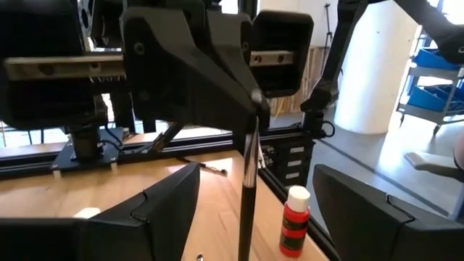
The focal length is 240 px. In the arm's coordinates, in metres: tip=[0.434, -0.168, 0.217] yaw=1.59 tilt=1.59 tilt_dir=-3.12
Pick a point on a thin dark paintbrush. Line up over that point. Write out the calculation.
Thin dark paintbrush: at (247, 196)
Going straight down, the gripper lands at: (255, 173)
Error right in the picture ≈ -0.004 m
Error up in the picture ≈ -0.012 m
Picture right, in the arm's axes = (cos(yaw), sin(yaw)) = (cos(1.59), sin(1.59)) = (-0.019, 1.000)
Picture up, in the arm's axes = (-sin(yaw), cos(yaw)) = (-1.000, -0.019)
Move = error right × picture right + error up × picture up = -0.004 × (-0.019, 1.000) + (-0.012) × (-1.000, -0.019) = (0.012, -0.004) m
Goal = tip + move = (0.434, -0.168) + (0.012, -0.004) = (0.446, -0.172) m
Distance to move = √(0.012² + (-0.004)²) = 0.013 m
Lined up before moving (within 0.02 m)? 0.013 < 0.02, so yes
